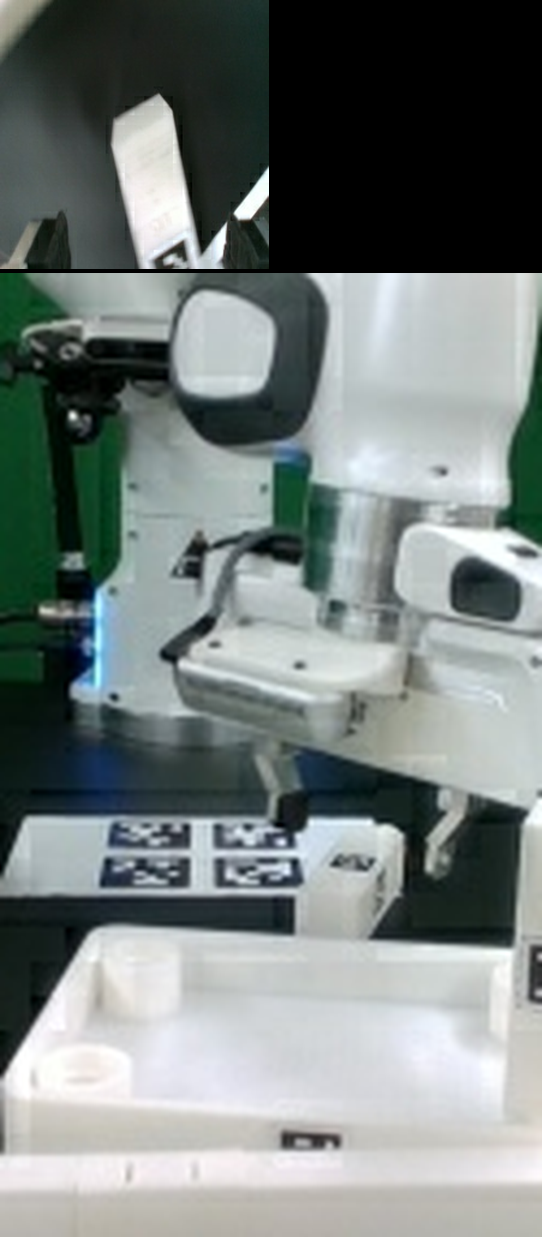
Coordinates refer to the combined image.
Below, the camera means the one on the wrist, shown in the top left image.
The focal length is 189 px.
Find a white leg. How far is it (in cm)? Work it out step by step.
Pixel: (154, 180)
Endpoints: (121, 192), (185, 179)
Size in pixels = √((185 - 121)² + (192 - 179)²) = 65 px
Real size ≈ 3.3 cm
Depth = focal length × real size / size in pixels = 189 × 3.3 / 65 = 9.6 cm
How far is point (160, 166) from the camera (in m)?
0.095
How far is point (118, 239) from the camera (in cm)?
13.4
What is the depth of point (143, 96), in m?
0.120
